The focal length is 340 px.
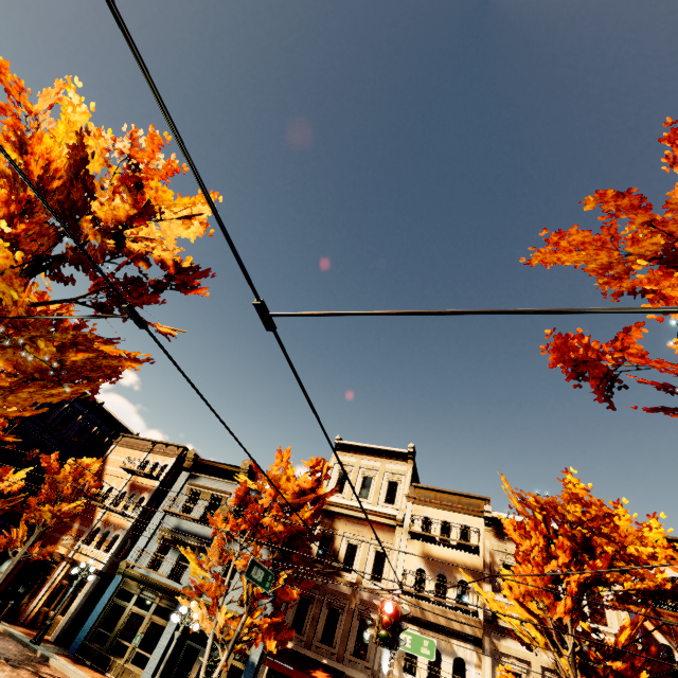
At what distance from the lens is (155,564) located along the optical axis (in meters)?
18.8

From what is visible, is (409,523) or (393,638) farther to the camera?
(409,523)

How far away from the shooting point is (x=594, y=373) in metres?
4.64

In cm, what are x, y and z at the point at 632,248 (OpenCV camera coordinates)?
(453, -140, 523)

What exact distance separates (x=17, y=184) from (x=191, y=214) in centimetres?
282

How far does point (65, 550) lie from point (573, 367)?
31104 mm

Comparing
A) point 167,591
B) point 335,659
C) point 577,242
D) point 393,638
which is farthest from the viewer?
point 167,591

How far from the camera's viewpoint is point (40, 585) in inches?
842

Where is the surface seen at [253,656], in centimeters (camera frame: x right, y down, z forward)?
(-392, 1458, 1558)

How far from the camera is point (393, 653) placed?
46.9 ft

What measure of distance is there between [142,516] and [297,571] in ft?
46.9

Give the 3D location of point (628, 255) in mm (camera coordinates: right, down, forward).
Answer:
(4591, -1318, 5371)

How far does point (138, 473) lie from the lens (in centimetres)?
2606

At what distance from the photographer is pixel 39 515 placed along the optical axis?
62.8ft

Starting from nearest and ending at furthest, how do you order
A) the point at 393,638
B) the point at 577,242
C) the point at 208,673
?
the point at 577,242, the point at 393,638, the point at 208,673

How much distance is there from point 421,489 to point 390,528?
107 inches

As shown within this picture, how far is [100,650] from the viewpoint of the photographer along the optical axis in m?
17.4

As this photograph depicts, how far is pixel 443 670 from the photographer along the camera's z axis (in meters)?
14.1

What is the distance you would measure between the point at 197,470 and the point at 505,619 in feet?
67.4

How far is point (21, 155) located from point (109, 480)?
2762cm

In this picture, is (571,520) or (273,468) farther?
(273,468)

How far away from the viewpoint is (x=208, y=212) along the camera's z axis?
7789 mm

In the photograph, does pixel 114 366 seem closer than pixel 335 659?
Yes
